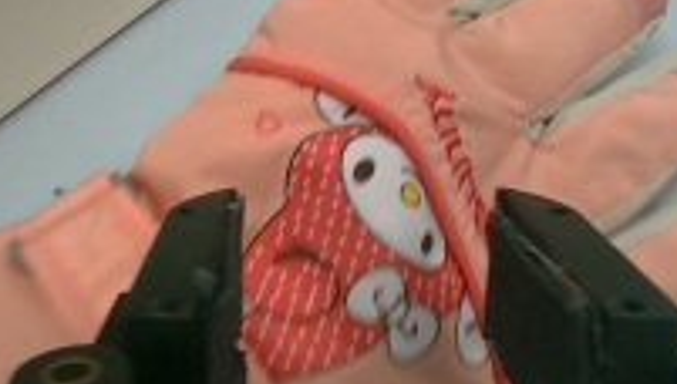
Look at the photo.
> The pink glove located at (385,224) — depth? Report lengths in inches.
~5.3 inches
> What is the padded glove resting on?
A light blue surface.
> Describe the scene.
A padded pink glove with red trim lies on a light blue surface, filling most of the view. It has a white-faced cartoon character in a red hood printed on it. Two dark gripper jaws reach in from the bottom of the photo.
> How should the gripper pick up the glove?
Pinch a fold of the soft padded fabric firmly enough that it doesn't slip, then lift slowly.
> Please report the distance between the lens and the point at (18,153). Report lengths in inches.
~8.1 inches
